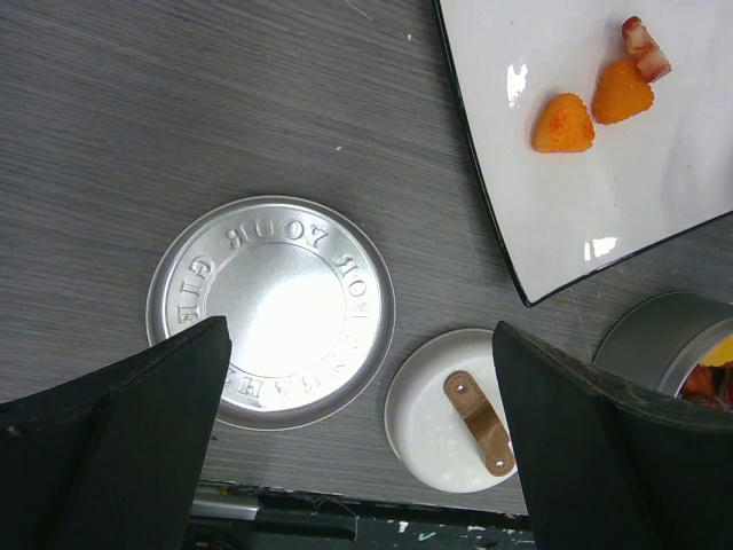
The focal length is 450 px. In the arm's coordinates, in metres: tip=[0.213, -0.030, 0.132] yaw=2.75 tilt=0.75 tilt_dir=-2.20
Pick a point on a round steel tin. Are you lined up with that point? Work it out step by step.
Round steel tin: at (299, 281)
Spot straight below the gripper: (317, 273)
Offset right in the picture ≈ -0.011 m
Offset up in the picture ≈ -0.005 m
Picture right, in the arm's axes = (cos(yaw), sin(yaw)) = (cos(2.75), sin(2.75)) = (-0.924, 0.382)
Picture up, in the arm's axes = (-sin(yaw), cos(yaw)) = (-0.382, -0.924)
Move = offset right · picture right + offset up · picture up = -0.011 · (-0.924, 0.382) + (-0.005) · (-0.382, -0.924) = (0.012, 0.000) m
New position = tip + move = (0.213, -0.030) + (0.012, 0.000) = (0.225, -0.030) m
Length of the move = √(0.012² + 0.000²) = 0.012 m
Lined up (within 0.02 m)? 0.012 < 0.02, so yes
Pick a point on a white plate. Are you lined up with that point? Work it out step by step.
White plate: at (576, 212)
Spot straight below the gripper: (317, 273)
Offset right in the picture ≈ 0.159 m
Offset up in the picture ≈ 0.037 m
Picture right, in the arm's axes = (cos(yaw), sin(yaw)) = (cos(2.75), sin(2.75)) = (-0.924, 0.382)
Picture up, in the arm's axes = (-sin(yaw), cos(yaw)) = (-0.382, -0.924)
Move = offset right · picture right + offset up · picture up = 0.159 · (-0.924, 0.382) + 0.037 · (-0.382, -0.924) = (-0.161, 0.027) m
New position = tip + move = (0.213, -0.030) + (-0.161, 0.027) = (0.052, -0.003) m
Length of the move = √((-0.161)² + 0.027²) = 0.163 m
Lined up (within 0.02 m)? 0.163 ≥ 0.02, so no
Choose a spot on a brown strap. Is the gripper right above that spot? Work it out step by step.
Brown strap: at (466, 398)
Spot straight below the gripper: (317, 273)
Offset right in the picture ≈ 0.087 m
Offset up in the picture ≈ -0.074 m
Picture right, in the arm's axes = (cos(yaw), sin(yaw)) = (cos(2.75), sin(2.75)) = (-0.924, 0.382)
Picture up, in the arm's axes = (-sin(yaw), cos(yaw)) = (-0.382, -0.924)
Move = offset right · picture right + offset up · picture up = 0.087 · (-0.924, 0.382) + (-0.074) · (-0.382, -0.924) = (-0.052, 0.102) m
New position = tip + move = (0.213, -0.030) + (-0.052, 0.102) = (0.161, 0.072) m
Length of the move = √((-0.052)² + 0.102²) = 0.114 m
Lined up (within 0.02 m)? 0.114 ≥ 0.02, so no
